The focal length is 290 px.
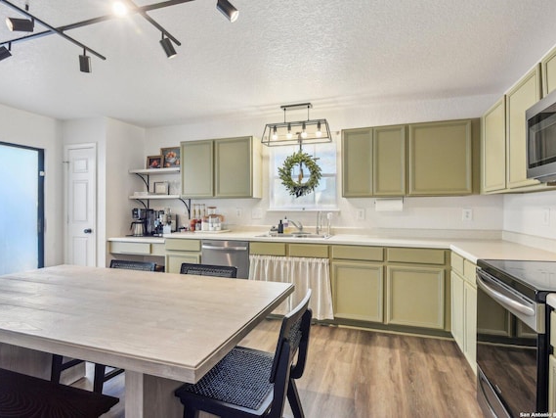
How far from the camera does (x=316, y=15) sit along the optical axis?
1.82 meters

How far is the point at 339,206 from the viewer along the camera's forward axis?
3.57 meters

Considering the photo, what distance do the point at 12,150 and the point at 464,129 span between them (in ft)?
17.4

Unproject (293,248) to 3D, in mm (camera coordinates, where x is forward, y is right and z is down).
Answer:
(3130, 175, 424)

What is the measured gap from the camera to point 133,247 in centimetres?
398

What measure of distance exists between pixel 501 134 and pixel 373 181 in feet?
3.93

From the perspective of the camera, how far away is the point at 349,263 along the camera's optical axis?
2922 millimetres

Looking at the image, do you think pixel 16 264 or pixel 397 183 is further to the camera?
pixel 16 264

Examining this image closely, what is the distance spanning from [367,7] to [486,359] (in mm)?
2181

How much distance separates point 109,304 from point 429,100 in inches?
138

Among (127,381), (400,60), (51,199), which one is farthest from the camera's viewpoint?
(51,199)

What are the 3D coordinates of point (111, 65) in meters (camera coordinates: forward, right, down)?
(2.56, -1.42, -1.23)

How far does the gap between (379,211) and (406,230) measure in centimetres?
37

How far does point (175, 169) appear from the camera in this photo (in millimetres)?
4119

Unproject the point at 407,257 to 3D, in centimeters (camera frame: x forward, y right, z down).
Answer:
(271, 124, 47)

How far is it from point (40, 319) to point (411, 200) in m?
3.28

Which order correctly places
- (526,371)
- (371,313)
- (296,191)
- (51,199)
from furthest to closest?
(51,199), (296,191), (371,313), (526,371)

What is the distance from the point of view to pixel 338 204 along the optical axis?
11.7 ft

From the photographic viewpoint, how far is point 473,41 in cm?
204

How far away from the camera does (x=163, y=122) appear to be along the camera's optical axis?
434cm

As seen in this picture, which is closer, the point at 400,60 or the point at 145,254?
the point at 400,60

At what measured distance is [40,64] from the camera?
2.57 metres
